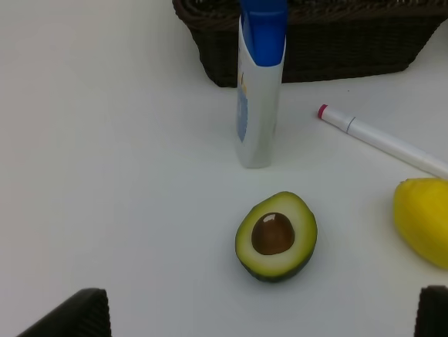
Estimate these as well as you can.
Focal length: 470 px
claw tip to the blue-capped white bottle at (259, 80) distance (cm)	27.5
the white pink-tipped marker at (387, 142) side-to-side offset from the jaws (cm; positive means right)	+14.1
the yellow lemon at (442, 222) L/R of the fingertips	right
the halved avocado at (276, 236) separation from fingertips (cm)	25.5
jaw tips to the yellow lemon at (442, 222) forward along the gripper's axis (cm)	23.3
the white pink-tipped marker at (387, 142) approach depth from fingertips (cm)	36.4
